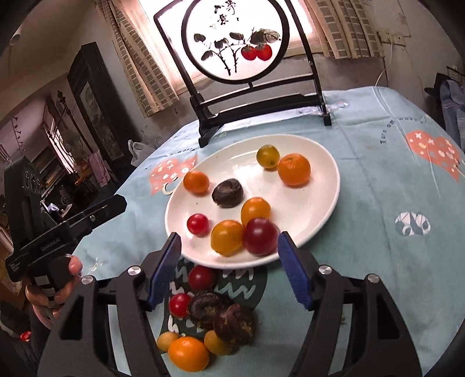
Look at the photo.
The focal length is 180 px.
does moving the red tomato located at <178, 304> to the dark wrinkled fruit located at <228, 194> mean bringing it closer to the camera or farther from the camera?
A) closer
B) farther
B
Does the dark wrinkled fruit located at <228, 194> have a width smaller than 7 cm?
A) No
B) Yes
B
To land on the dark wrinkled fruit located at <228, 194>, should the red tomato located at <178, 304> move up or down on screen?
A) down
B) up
B
